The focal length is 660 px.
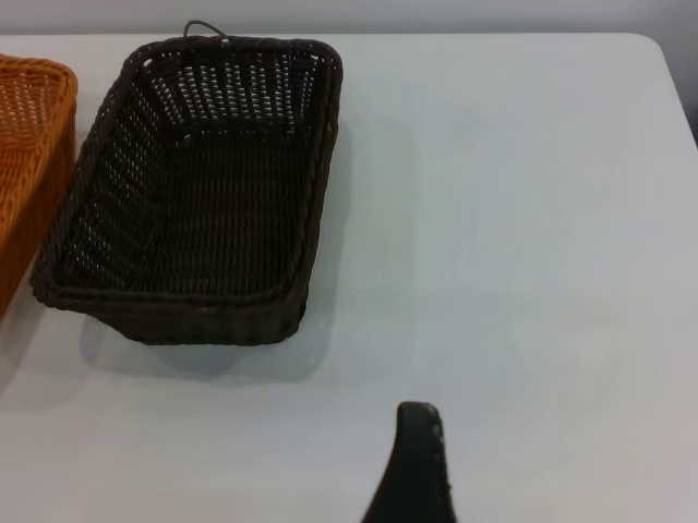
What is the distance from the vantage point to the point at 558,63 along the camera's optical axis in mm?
699

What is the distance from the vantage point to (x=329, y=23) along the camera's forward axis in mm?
773

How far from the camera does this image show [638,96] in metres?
0.670

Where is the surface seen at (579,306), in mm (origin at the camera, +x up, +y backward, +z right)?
(-32, -539, 191)

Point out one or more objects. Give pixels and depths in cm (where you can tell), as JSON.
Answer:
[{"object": "brown basket", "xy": [27, 142]}, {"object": "black basket", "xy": [196, 184], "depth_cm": 63.4}]

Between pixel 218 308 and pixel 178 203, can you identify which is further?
pixel 178 203

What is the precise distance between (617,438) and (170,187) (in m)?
0.439

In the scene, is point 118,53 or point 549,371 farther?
point 118,53

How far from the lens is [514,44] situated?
719 millimetres

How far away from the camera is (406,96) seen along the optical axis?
67.8 cm

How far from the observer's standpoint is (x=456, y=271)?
0.560m

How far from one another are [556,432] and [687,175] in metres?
0.290

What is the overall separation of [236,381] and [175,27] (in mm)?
481

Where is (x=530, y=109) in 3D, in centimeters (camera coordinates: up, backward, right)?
(15.7, -66.3, 18.6)

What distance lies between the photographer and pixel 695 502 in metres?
0.453

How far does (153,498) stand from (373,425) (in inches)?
6.37

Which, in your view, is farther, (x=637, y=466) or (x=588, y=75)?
(x=588, y=75)

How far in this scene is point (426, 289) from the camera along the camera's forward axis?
21.69 inches
